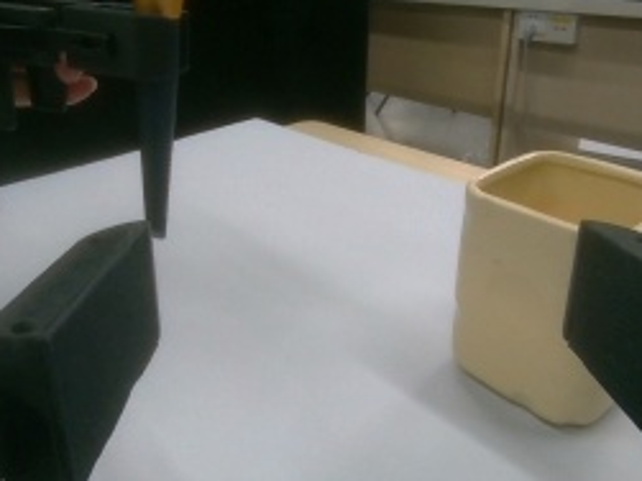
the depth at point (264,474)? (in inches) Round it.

10 in

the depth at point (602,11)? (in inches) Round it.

56 in

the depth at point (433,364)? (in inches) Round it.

13 in

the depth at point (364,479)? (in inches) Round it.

10 in

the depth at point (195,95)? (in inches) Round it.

61 in

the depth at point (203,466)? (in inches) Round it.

10 in

